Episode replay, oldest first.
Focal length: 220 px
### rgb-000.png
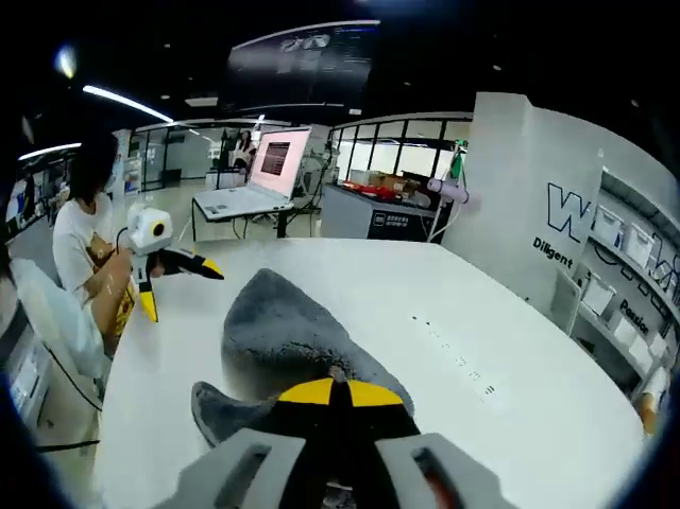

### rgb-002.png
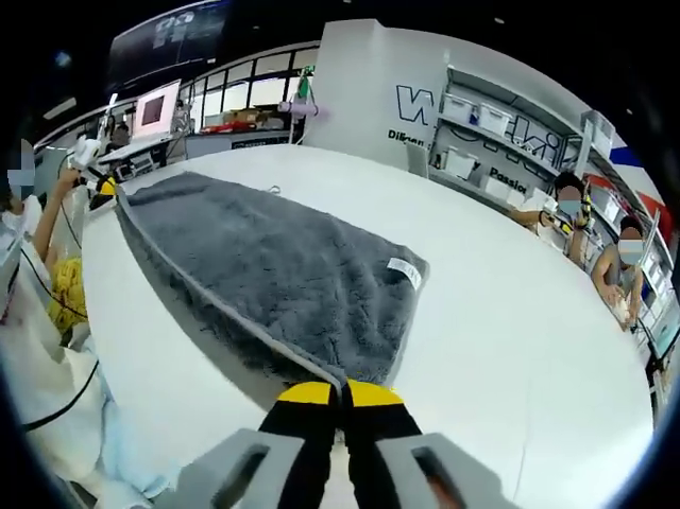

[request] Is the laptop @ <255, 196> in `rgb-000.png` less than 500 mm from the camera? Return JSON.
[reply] {"result": false}
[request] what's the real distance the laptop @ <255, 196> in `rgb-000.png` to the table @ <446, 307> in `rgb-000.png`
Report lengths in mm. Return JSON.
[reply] {"result_mm": 667}
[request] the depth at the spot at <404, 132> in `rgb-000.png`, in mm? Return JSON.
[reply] {"result_mm": 3686}
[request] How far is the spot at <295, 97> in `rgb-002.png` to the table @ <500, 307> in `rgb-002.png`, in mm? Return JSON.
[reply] {"result_mm": 2697}
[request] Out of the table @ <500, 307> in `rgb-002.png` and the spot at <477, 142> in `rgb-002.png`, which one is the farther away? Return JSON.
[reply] {"result": "spot at <477, 142> in `rgb-002.png`"}
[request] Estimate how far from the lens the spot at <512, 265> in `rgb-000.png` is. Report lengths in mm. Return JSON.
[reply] {"result_mm": 1901}
